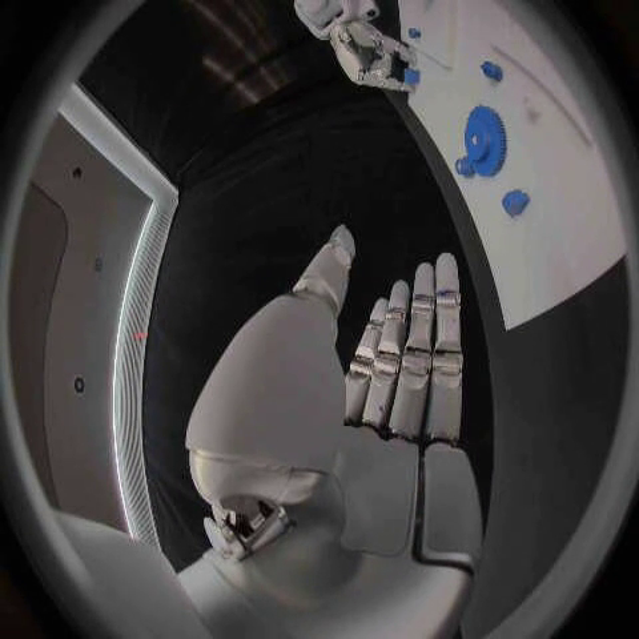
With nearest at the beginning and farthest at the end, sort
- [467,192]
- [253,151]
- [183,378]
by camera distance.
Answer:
[467,192]
[183,378]
[253,151]

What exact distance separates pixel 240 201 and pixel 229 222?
12.2 cm

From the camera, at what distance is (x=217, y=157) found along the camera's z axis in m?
1.140

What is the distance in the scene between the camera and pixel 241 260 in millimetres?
781

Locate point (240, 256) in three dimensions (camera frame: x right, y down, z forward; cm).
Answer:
(-38.5, -24.3, 79.2)

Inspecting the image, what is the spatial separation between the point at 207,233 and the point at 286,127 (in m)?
0.796

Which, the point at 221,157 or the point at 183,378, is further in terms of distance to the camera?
the point at 221,157

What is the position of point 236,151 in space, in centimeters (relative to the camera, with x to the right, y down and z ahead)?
(-68.5, -109.1, 112.3)

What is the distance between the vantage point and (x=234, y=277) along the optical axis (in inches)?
30.18

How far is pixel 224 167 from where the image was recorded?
1.109 meters

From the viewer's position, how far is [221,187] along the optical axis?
103.0cm

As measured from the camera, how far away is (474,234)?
15.8 cm

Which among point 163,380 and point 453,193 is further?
point 163,380

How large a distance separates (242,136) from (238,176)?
0.414m

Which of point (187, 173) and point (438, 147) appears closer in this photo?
point (438, 147)

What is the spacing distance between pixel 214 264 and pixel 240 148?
90.5cm

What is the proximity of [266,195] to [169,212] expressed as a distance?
1132 millimetres

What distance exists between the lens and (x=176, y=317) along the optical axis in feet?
2.812

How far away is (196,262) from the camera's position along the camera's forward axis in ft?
2.966

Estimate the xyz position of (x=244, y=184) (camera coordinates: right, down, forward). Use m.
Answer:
(-0.474, -0.669, 0.939)

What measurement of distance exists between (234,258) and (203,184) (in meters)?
0.956

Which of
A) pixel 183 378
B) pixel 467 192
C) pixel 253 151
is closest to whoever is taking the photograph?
pixel 467 192

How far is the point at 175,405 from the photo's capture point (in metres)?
0.721
